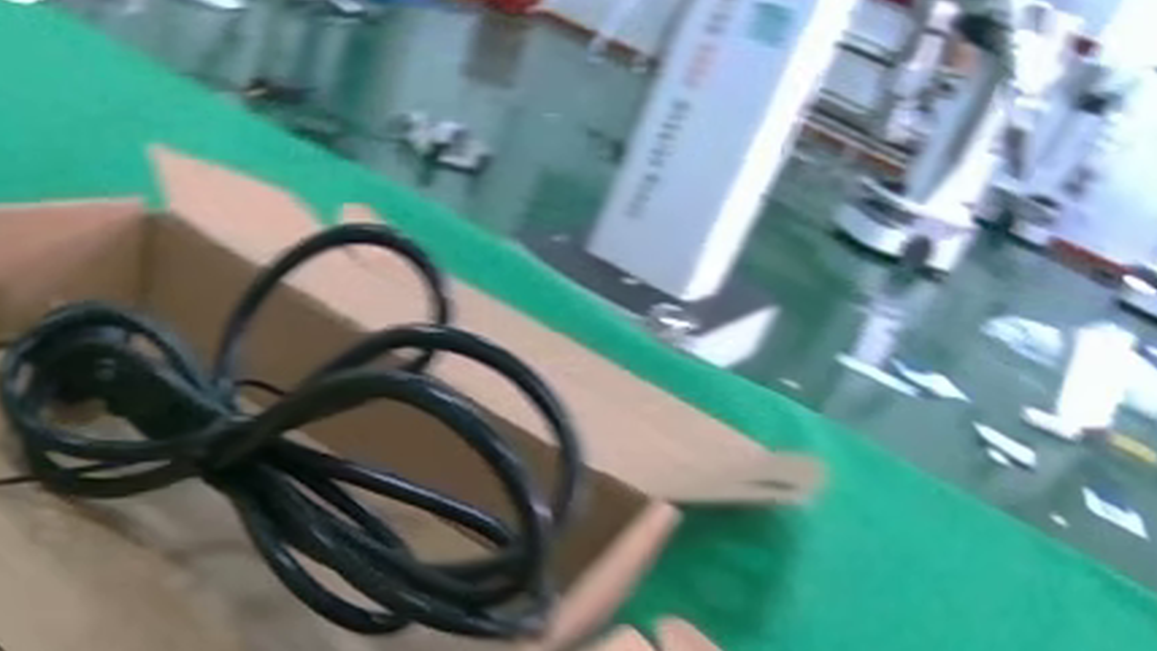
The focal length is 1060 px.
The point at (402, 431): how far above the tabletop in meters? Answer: Measured up from the tabletop, the point at (402, 431) is at 0.020 metres.
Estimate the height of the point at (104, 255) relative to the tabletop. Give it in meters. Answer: The point at (104, 255) is 0.030 metres above the tabletop.
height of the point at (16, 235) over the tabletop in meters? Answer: The point at (16, 235) is 0.043 metres above the tabletop.
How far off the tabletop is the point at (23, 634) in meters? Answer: Measured up from the tabletop, the point at (23, 634) is at 0.000 metres.
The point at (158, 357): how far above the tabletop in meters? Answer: Relative to the tabletop, the height of the point at (158, 357) is 0.040 metres.
